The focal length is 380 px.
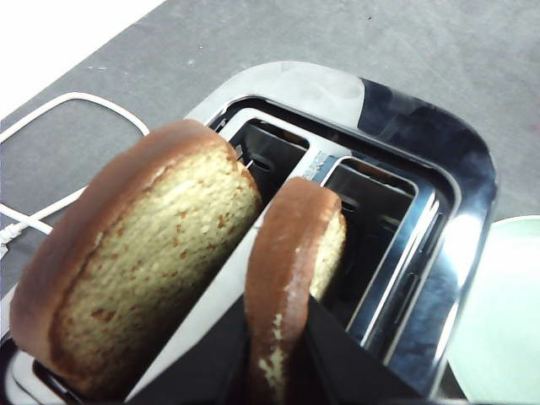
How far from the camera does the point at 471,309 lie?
1.049ft

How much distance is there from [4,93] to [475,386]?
0.57m

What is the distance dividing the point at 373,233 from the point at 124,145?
34.6cm

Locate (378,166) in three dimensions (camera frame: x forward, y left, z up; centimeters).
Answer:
(17.6, -4.7, 1.7)

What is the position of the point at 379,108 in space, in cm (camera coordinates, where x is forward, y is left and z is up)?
(19.3, -5.2, 4.8)

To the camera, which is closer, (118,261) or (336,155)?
(118,261)

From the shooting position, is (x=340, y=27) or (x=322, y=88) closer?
(x=322, y=88)

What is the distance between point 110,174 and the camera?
0.12m

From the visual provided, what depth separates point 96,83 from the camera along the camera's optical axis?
50.1 centimetres

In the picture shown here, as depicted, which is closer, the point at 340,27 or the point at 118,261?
the point at 118,261

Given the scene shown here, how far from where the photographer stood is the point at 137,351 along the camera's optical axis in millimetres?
152

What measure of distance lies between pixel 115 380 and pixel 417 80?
45.9 cm

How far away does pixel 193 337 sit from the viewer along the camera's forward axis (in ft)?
0.46

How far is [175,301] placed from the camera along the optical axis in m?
0.16

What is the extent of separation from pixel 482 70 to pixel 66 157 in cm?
50.7

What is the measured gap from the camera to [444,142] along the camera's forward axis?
0.592ft

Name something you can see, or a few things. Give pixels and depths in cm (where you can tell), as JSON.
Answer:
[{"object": "bread", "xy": [290, 278], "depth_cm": 8.4}, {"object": "thin white cable", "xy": [75, 96]}]

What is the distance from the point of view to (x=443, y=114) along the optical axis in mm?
190
